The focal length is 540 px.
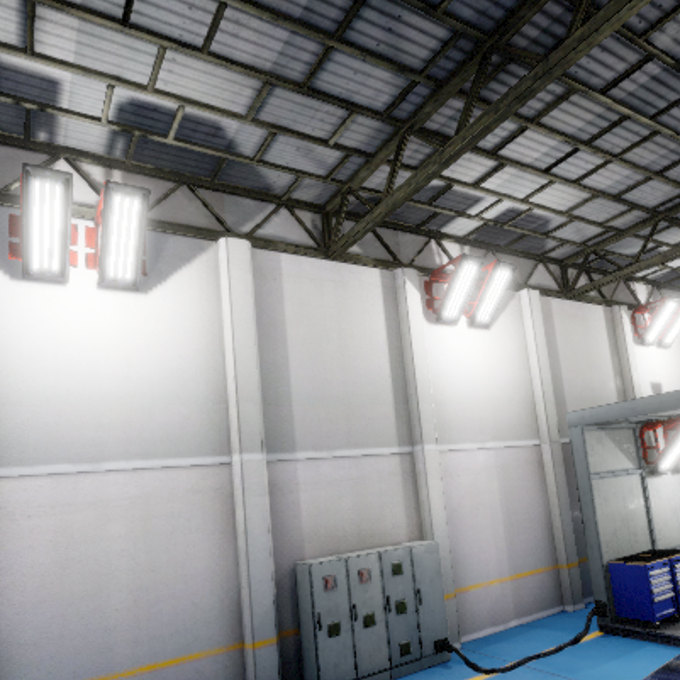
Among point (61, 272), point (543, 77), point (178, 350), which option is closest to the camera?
point (543, 77)

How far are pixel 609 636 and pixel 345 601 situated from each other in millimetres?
5498

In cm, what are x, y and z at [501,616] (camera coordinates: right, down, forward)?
(354, 607, 1100)

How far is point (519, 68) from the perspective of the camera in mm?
8434

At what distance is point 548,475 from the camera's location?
1276 cm

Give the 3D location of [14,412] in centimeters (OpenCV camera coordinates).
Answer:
(-459, 109, 787)

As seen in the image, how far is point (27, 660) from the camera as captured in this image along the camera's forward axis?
6992 mm

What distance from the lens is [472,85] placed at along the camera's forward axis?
26.2 feet

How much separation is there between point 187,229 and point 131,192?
163 cm

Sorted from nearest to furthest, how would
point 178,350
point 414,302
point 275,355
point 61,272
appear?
point 61,272 < point 178,350 < point 275,355 < point 414,302

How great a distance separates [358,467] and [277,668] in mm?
3802

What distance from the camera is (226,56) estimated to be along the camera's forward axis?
7888 mm

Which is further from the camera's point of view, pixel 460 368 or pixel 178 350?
pixel 460 368

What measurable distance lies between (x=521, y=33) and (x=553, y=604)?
11.4 m

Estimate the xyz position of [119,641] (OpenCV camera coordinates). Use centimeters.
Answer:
(-321, 442, 755)

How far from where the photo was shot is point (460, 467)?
11.6m

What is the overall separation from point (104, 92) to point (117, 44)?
0.93 m

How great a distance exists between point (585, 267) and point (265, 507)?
12.1 m

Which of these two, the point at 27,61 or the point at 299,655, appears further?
the point at 299,655

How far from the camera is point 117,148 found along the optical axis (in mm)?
9518

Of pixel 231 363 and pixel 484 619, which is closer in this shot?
pixel 231 363

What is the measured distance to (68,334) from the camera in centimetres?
854

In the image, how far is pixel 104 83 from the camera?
26.9 feet
